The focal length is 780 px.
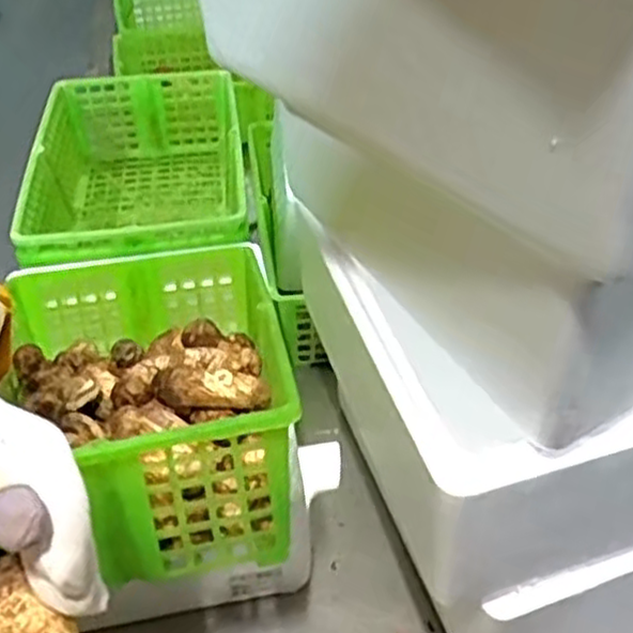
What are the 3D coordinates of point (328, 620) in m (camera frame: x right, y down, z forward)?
(0.010, 0.225, 0.592)

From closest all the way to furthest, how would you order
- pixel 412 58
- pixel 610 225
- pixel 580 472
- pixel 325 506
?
pixel 610 225 < pixel 412 58 < pixel 580 472 < pixel 325 506

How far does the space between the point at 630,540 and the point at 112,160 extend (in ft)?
2.49

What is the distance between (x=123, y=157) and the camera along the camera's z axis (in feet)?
3.25

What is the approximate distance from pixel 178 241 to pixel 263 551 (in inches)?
13.57

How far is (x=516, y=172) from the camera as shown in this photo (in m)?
0.30

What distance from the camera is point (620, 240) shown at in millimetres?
276

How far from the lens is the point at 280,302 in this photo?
2.321 ft

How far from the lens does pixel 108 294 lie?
28.16 inches

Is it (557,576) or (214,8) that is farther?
(557,576)

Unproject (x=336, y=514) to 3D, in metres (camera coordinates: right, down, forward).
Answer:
(0.017, 0.164, 0.659)

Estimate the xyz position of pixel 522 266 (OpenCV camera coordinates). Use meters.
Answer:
(0.090, -0.022, 0.335)

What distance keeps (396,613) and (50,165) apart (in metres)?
0.56

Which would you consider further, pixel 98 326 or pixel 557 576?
pixel 98 326

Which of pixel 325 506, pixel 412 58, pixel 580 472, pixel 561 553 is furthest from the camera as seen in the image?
pixel 325 506

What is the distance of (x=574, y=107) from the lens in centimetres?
25.9

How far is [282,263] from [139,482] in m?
0.41

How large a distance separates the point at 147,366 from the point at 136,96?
478 millimetres

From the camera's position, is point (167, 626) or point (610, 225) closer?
point (610, 225)

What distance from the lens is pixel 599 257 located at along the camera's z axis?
286 millimetres

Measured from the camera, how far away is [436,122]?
0.33 meters

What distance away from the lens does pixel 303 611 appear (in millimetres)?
600

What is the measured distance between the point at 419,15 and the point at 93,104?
73.0 centimetres
